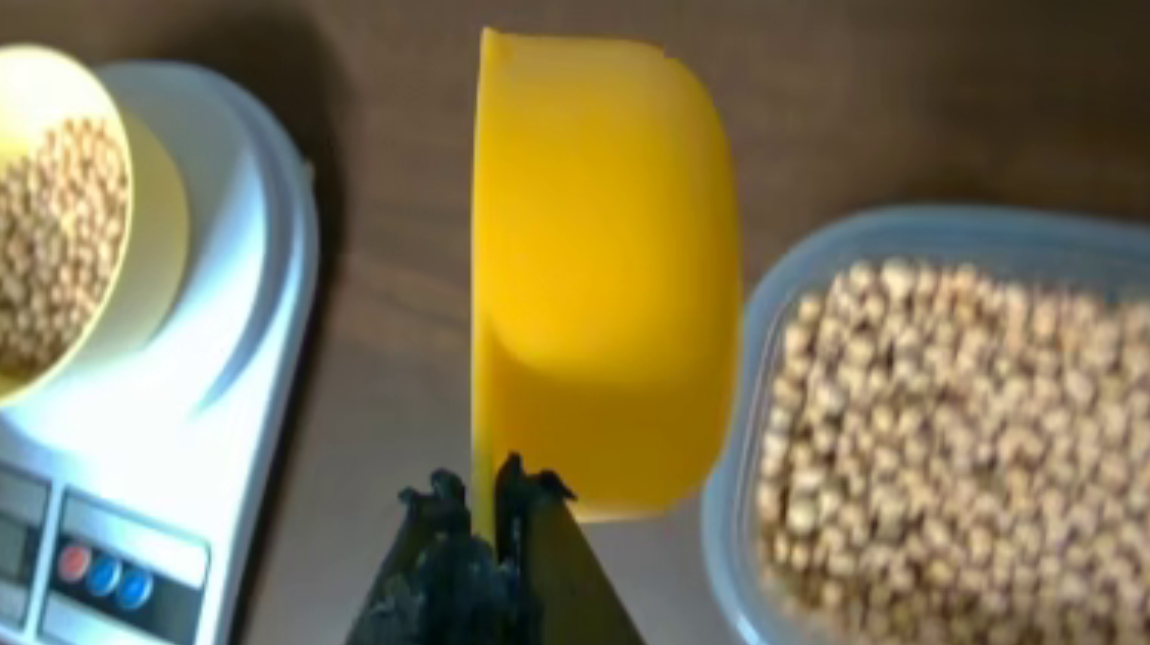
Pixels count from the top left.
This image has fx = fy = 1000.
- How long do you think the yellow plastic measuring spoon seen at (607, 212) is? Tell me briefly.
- Roughly 53 millimeters.
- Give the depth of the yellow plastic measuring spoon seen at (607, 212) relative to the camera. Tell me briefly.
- About 103 millimeters from the camera.
